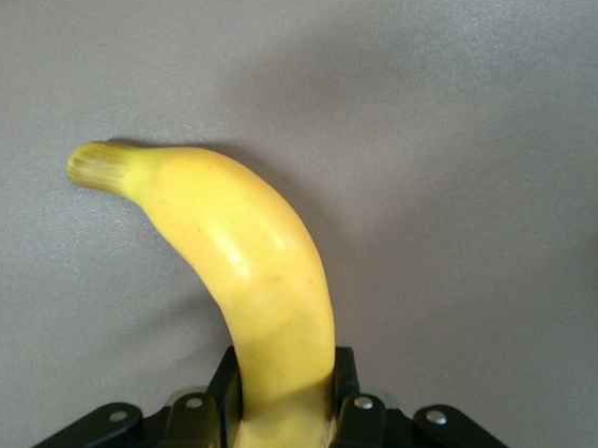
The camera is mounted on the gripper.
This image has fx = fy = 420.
Input: Out of the surface at (295, 262) and the worktop @ (484, 127), which is closer in?
Output: The surface at (295, 262)
Input: which of the surface at (106, 19) and the surface at (97, 353) does the camera see from farther away
Output: The surface at (97, 353)
Input: Estimate how far from the lens the surface at (11, 238) is.
Output: 16.5 centimeters
Input: Where along the depth axis is the surface at (164, 79), counting from the camera?
Output: 15.2 centimeters
Input: How far into the scene is the surface at (194, 103), counting from the camera?
Output: 15.4 centimeters
Input: What's the depth of the surface at (474, 119) in this frame?
Output: 15.4 centimeters
